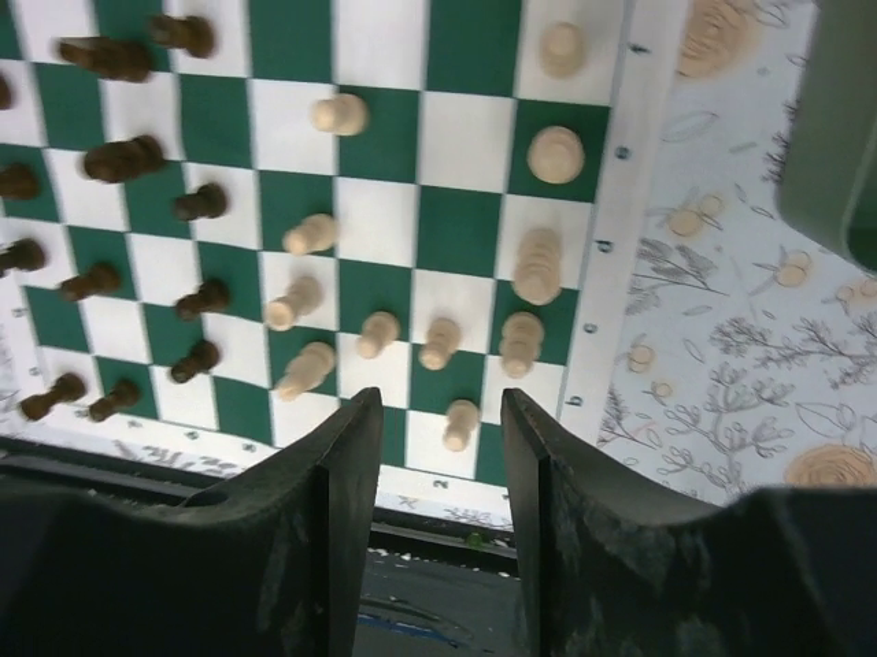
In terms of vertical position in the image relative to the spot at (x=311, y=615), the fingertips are further up.
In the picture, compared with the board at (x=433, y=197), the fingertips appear lower.
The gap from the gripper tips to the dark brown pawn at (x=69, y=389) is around 26.2 cm.
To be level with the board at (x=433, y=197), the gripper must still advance 11.0 cm.
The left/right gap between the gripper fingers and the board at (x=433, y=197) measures 0.2 cm left.
